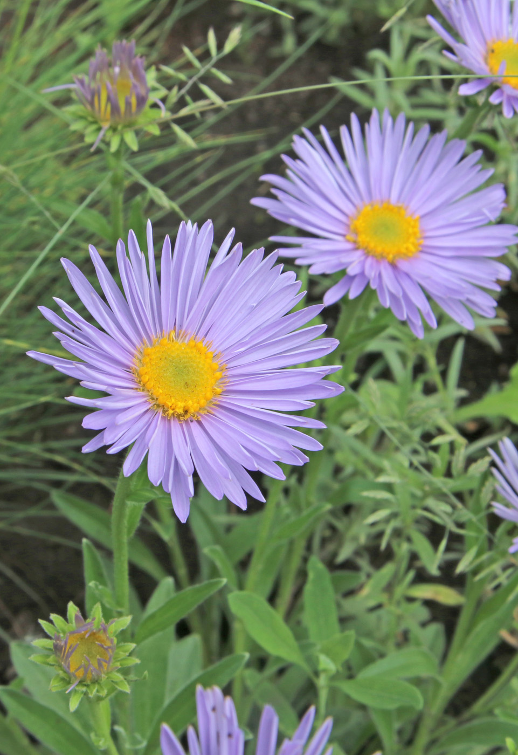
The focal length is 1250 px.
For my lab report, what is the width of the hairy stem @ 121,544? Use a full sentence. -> The hairy stem @ 121,544 is roughly 2 mm across.
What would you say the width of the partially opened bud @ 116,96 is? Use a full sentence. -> Edge to edge, the partially opened bud @ 116,96 spans 18 mm.
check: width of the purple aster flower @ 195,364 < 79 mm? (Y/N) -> Y.
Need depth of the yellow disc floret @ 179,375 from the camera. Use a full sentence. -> The estimated depth of the yellow disc floret @ 179,375 from the camera is 177 mm.
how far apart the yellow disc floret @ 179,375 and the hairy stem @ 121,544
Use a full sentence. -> In the real scene, the yellow disc floret @ 179,375 and the hairy stem @ 121,544 are separated by 25 mm, point to point.
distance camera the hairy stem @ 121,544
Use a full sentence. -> The distance from the camera to the hairy stem @ 121,544 is 177 mm.
